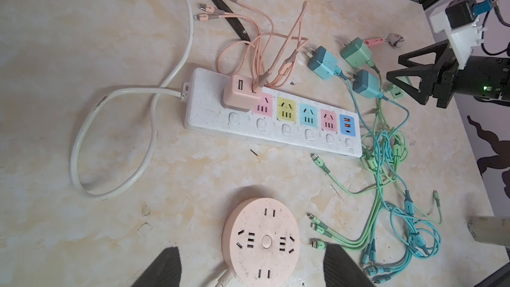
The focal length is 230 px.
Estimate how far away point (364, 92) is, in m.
0.472
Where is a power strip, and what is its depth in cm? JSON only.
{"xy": [293, 121], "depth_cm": 35.3}
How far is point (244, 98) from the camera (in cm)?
27.7
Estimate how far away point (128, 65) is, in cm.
29.9
